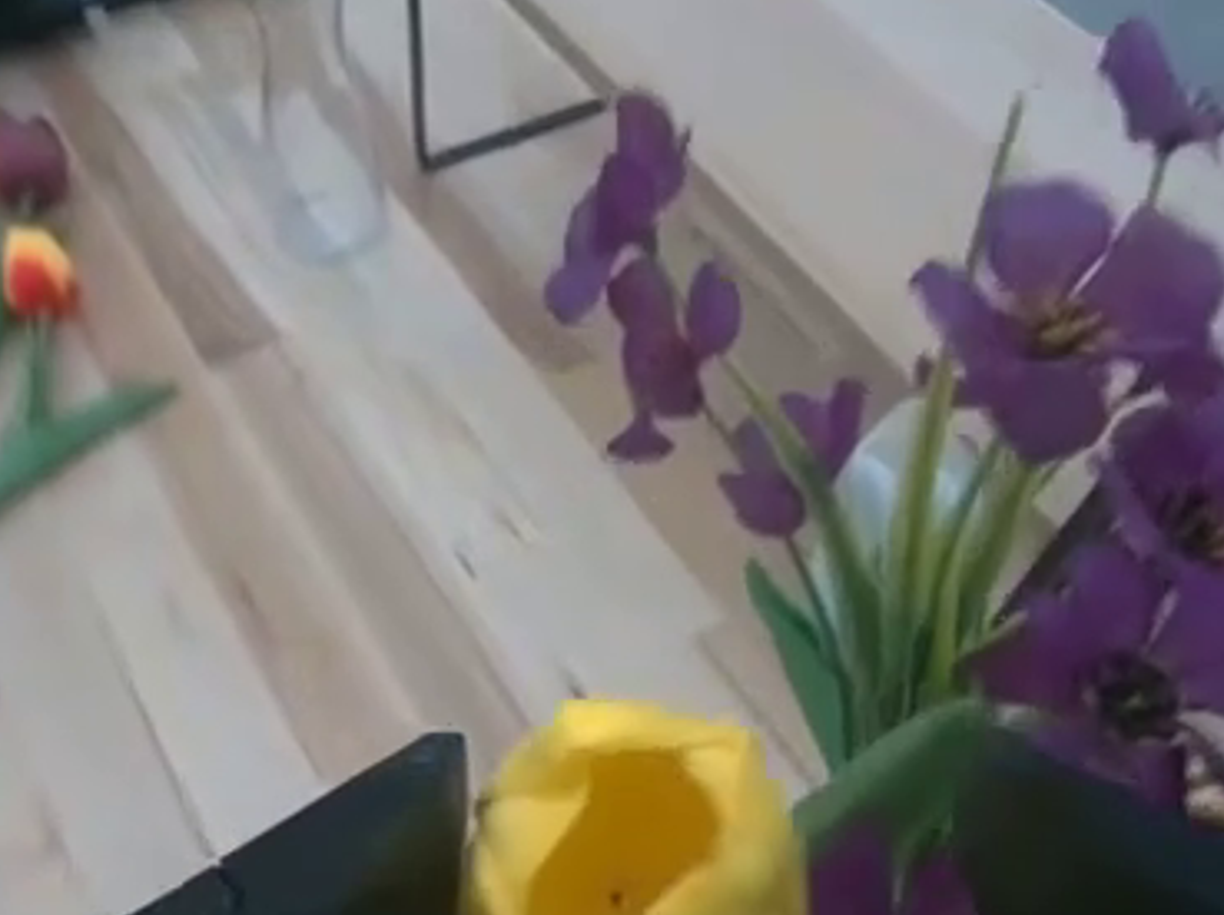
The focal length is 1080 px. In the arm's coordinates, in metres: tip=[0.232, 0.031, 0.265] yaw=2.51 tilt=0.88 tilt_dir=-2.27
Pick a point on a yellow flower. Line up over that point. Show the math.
Yellow flower: at (628, 880)
Where the gripper would land: (713, 767)
Offset right in the image ~ -0.010 m
Offset up in the image ~ -0.012 m
Image right, in the arm's axes = (cos(yaw), sin(yaw)) = (cos(2.51), sin(2.51)) = (-0.807, 0.590)
Image up, in the arm's axes = (-sin(yaw), cos(yaw)) = (-0.590, -0.807)
Move = offset right * image right + offset up * image up = -0.010 * (-0.807, 0.590) + (-0.012) * (-0.590, -0.807) = (0.015, 0.004) m
Target = tip + move = (0.232, 0.031) + (0.015, 0.004) = (0.247, 0.035) m
Distance to move = sqrt(0.015**2 + 0.004**2) = 0.016 m
Lined up before moving (within 0.02 m)? 0.016 < 0.02, so yes
